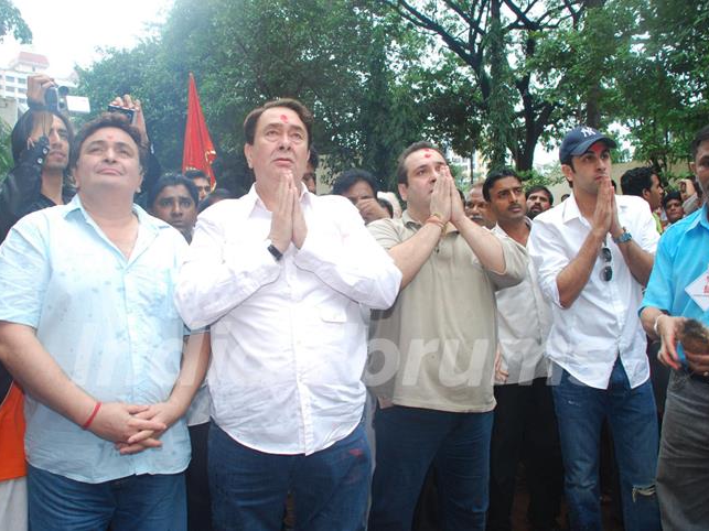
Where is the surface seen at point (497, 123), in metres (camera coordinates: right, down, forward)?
(3.09, -3.06, 13.70)

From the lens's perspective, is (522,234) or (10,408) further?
(522,234)

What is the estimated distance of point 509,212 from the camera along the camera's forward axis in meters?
3.91

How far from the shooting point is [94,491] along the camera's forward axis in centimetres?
205

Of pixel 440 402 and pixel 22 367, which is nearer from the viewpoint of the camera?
pixel 22 367

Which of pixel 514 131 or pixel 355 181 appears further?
pixel 514 131

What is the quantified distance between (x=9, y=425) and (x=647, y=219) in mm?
3071

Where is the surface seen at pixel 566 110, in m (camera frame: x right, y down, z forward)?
(4.76, -3.48, 14.30)

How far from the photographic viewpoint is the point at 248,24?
1510cm

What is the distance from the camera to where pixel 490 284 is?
2.92 metres

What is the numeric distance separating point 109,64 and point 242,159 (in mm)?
9457

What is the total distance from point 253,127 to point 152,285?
750 mm

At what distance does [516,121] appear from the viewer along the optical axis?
15607 millimetres

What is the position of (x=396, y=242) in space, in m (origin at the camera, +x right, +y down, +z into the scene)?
(0.19, -0.10, 2.90)

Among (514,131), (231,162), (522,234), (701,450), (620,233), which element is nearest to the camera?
(701,450)

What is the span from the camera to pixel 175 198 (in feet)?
11.6

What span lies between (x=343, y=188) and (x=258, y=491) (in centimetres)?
266

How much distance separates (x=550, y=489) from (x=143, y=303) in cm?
262

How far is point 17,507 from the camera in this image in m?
2.20

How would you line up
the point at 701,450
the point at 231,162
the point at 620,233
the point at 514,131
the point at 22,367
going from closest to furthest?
the point at 22,367
the point at 701,450
the point at 620,233
the point at 514,131
the point at 231,162

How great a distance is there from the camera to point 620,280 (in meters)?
3.21

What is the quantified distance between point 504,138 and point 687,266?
37.4ft

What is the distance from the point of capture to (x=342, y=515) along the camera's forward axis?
7.19ft
